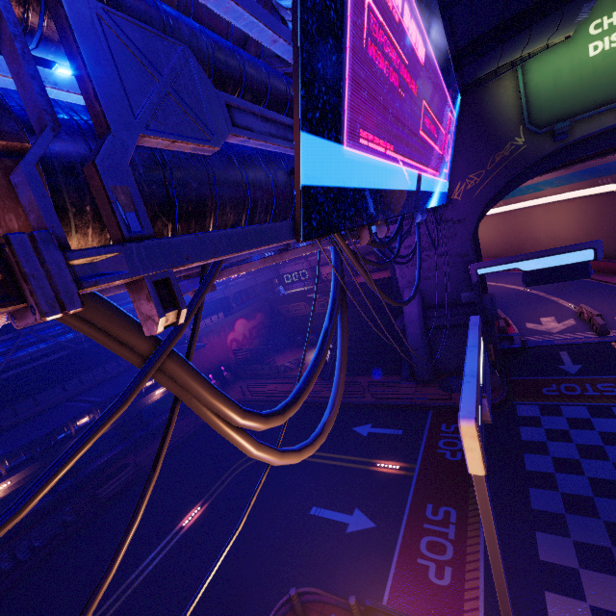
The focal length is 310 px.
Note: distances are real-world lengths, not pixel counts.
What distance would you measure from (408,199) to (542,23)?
32.9 feet

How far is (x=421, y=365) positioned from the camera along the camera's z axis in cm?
1995

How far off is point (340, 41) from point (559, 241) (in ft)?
144

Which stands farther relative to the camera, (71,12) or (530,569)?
(530,569)

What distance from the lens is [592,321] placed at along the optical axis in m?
21.7

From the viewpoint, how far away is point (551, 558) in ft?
30.3

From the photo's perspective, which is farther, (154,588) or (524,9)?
(154,588)

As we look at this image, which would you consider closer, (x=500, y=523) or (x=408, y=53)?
(x=408, y=53)

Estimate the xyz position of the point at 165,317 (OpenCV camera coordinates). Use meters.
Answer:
(-0.83, 0.05, 1.79)

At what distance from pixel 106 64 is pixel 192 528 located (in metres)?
17.5

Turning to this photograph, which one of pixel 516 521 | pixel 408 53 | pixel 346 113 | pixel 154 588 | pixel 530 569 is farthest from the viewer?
pixel 154 588

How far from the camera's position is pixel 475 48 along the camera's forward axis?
35.8 feet

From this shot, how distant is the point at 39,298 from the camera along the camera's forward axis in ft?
4.09

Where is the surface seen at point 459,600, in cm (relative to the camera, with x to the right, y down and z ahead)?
(438, 843, 889)

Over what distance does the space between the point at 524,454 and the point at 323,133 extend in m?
15.5

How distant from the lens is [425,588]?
9398mm

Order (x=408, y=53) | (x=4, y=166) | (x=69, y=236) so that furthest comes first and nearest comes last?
1. (x=408, y=53)
2. (x=69, y=236)
3. (x=4, y=166)

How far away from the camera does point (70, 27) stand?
1.61 metres

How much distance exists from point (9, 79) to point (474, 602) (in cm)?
1421

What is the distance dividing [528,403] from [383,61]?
1764 centimetres

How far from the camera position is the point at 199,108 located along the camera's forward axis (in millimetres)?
2291

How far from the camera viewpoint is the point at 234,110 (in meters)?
2.81

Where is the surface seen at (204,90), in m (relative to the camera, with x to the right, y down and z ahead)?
(-0.80, -1.68, 2.38)
